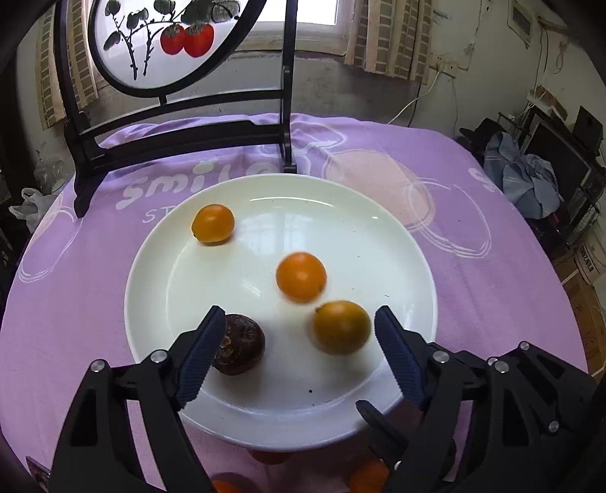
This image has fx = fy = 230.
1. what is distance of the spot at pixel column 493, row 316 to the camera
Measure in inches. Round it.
7 in, roughly.
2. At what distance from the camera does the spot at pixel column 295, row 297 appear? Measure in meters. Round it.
I'd say 0.18 m.
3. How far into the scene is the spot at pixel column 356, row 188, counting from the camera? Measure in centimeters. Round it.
Roughly 29 cm.
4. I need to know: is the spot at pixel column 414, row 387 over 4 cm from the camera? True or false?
true
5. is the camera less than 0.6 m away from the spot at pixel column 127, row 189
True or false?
true
